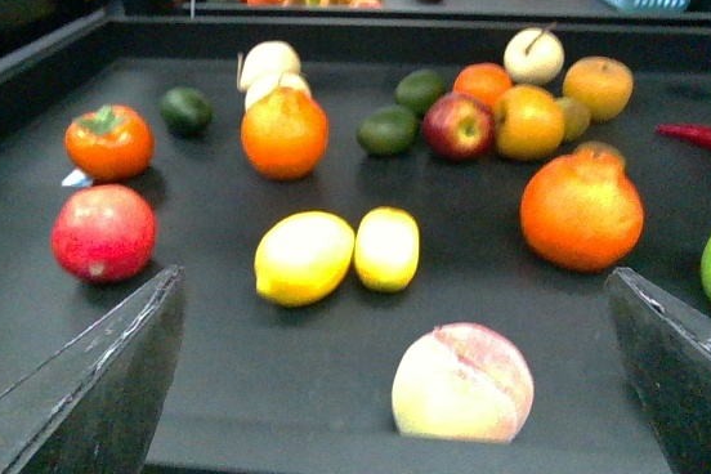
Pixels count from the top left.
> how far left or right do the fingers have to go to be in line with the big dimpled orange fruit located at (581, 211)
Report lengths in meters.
Right 0.183 meters.
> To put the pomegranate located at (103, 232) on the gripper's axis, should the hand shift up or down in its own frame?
Down.
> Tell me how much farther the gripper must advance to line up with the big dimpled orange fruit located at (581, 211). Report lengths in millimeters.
275 millimeters.
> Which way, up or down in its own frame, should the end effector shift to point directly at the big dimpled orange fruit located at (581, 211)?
Down.
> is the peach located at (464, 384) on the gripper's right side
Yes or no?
Yes.
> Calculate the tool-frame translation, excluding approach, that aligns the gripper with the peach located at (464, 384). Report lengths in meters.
Right 0.054 meters, down 0.173 meters.
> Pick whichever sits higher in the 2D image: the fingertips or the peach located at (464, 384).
The fingertips.
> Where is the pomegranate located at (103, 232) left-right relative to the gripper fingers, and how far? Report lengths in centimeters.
Left 20.9 centimeters.
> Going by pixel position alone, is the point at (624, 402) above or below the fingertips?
Below.
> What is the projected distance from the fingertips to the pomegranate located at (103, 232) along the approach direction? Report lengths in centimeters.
25.7 centimeters.
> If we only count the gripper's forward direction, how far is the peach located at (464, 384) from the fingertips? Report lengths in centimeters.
10.9 centimeters.
